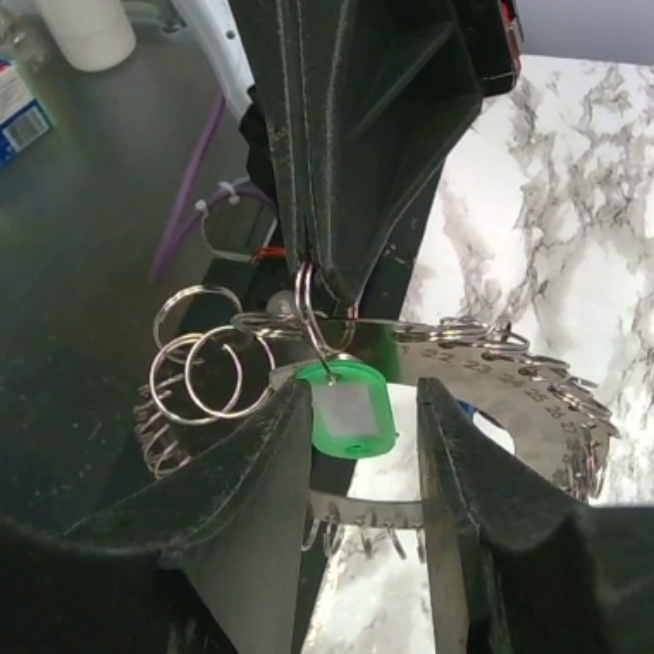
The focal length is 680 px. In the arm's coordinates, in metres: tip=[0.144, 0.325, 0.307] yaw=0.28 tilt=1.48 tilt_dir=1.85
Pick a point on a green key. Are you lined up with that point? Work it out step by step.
Green key: at (353, 412)
Going straight down, the gripper lands at: (364, 404)
Gap right in the image ≈ -0.003 m
Gap up in the image ≈ 0.001 m
Image right, in the arm's axes = (cos(yaw), sin(yaw)) = (cos(0.28), sin(0.28)) = (0.961, 0.276)
Image up, in the arm's axes = (-sin(yaw), cos(yaw)) = (-0.276, 0.961)
Move = gap right × image right + gap up × image up = -0.003 × (0.961, 0.276) + 0.001 × (-0.276, 0.961) = (-0.003, 0.000) m
New position = tip + move = (0.144, 0.325) + (-0.003, 0.000) = (0.141, 0.325) m
Length of the move = √((-0.003)² + 0.000²) = 0.003 m
Lined up (within 0.02 m)? 0.003 < 0.02, so yes
